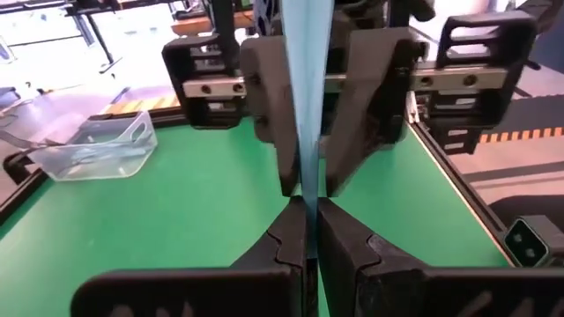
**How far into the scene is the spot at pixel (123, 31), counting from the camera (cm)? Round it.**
Its depth is about 372 cm.

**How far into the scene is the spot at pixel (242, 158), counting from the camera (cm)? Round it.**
Somewhere near 53 cm.

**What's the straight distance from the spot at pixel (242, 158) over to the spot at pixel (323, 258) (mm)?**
Close to 453 mm.

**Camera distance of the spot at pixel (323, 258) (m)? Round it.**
Estimated at 0.09 m.

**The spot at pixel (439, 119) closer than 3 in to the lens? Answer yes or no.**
No.

